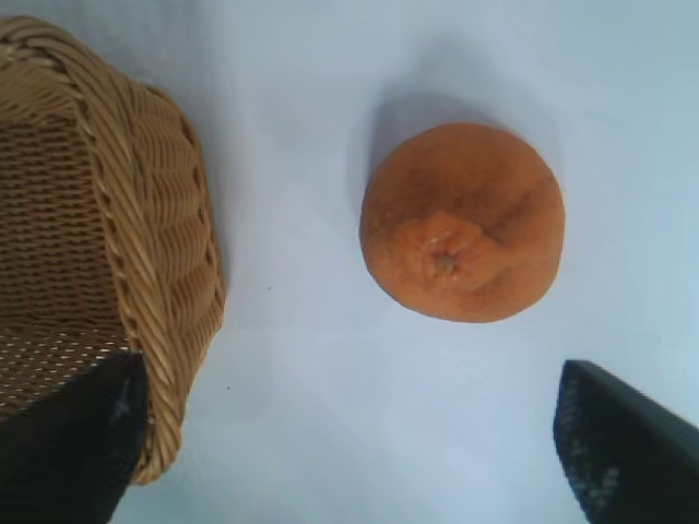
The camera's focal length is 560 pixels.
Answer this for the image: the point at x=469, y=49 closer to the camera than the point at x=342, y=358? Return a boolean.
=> True
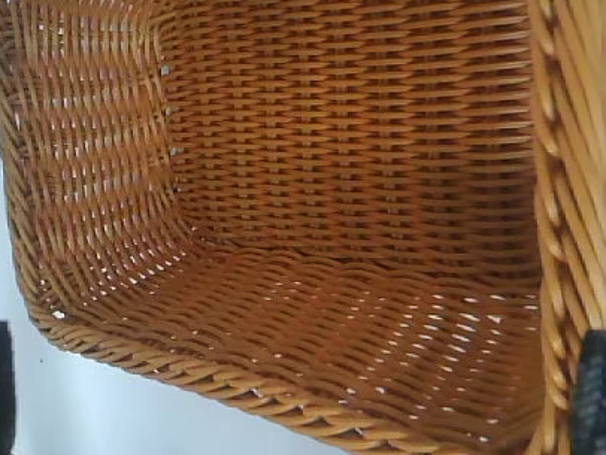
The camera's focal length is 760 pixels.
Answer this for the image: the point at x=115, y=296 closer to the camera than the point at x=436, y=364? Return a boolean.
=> False
